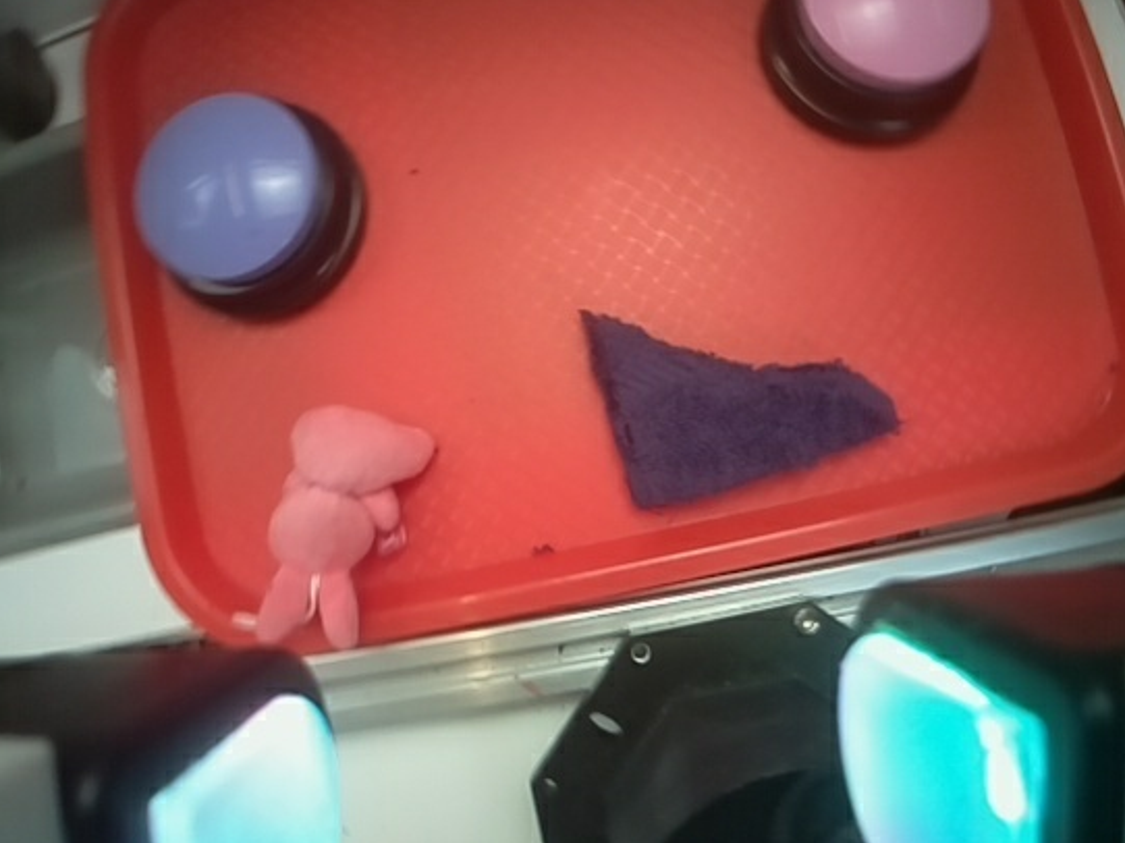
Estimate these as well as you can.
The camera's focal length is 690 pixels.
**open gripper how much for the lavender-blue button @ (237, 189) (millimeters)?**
Approx. 83 millimeters

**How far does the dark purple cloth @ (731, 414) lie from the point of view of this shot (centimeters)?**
Approx. 24.9 centimeters

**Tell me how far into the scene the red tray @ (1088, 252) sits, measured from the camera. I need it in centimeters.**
Approx. 26.2 centimeters

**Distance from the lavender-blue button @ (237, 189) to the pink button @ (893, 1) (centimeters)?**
Approx. 24.2 centimeters

